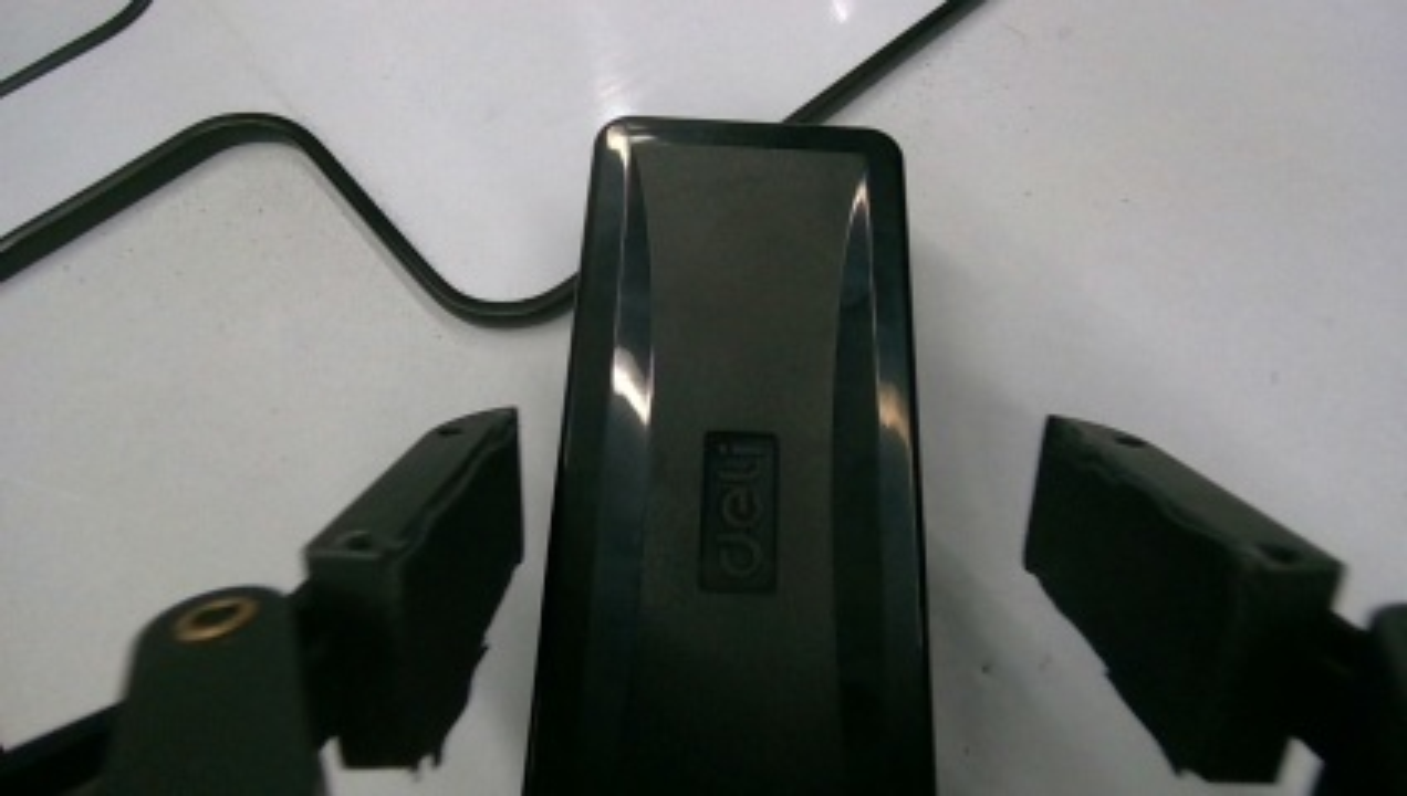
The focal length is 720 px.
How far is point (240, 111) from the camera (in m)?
0.153
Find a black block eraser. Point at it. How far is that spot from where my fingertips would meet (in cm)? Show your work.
Where the fingertips would meet: pixel (759, 439), depth: about 11.2 cm
Black block eraser: pixel (748, 333), depth: about 10.1 cm
Forward = object depth - fingertip depth = 10.1 - 11.2 = -1.1 cm
Right of the fingertips: about -0.2 cm
Down from the fingertips: about -1.5 cm
Straight-line distance = sqrt(forward^2 + right^2 + down^2) = sqrt((-1.1)^2 + (-0.2)^2 + (-1.5)^2) = 1.9 cm
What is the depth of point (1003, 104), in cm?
15.3
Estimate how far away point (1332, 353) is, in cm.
13.1
